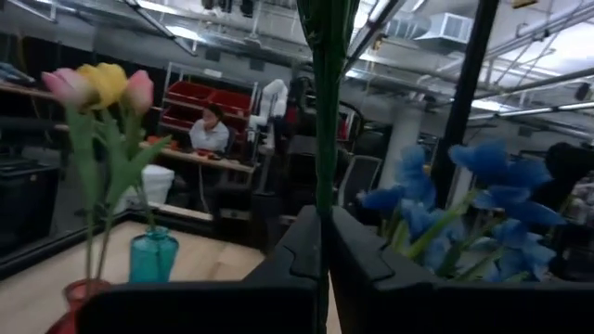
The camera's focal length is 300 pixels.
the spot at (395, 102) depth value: 4.966 m
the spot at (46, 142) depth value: 3.011 m
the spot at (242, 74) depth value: 4.737 m
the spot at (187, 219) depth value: 0.765 m
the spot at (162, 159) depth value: 2.832 m
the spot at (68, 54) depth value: 3.995 m
